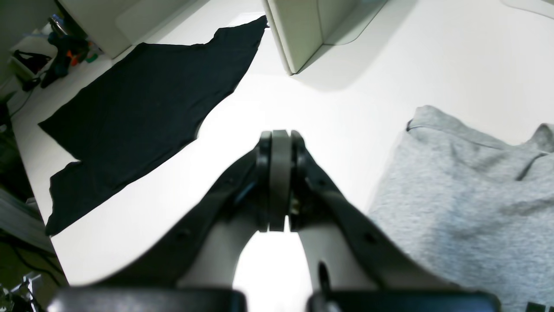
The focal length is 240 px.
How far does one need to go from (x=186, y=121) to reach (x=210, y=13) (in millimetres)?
570

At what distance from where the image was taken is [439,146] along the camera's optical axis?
0.203 meters

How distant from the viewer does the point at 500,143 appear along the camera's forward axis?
204 mm

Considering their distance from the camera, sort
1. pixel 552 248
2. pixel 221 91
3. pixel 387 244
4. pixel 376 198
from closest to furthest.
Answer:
1. pixel 387 244
2. pixel 552 248
3. pixel 376 198
4. pixel 221 91

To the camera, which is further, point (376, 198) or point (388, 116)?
point (388, 116)

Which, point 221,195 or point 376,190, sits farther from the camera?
point 376,190

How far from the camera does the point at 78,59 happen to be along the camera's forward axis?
1049mm

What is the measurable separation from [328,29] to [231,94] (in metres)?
0.230

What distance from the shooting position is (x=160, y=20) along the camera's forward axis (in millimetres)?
916

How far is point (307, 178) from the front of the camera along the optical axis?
9.0 centimetres

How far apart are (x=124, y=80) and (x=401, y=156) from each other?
81.5 centimetres

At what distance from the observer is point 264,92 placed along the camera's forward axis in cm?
44.0

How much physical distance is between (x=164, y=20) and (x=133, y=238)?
923 millimetres

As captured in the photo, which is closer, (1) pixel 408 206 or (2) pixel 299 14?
(1) pixel 408 206

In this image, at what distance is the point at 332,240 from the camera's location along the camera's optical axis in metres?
0.071

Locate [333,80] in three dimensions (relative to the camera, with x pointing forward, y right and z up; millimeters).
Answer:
(388, 87, 129)

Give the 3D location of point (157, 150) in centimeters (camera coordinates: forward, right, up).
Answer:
(44.5, -23.4, 1.5)

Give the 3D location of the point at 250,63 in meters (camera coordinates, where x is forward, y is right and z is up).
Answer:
(0.524, -0.068, 0.211)

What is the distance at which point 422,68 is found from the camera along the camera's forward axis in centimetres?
33.3

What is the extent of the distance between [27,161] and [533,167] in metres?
1.022

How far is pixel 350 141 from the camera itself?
0.996ft

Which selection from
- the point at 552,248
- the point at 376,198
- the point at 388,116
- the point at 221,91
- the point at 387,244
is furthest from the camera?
the point at 221,91

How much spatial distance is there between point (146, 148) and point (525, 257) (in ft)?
1.735
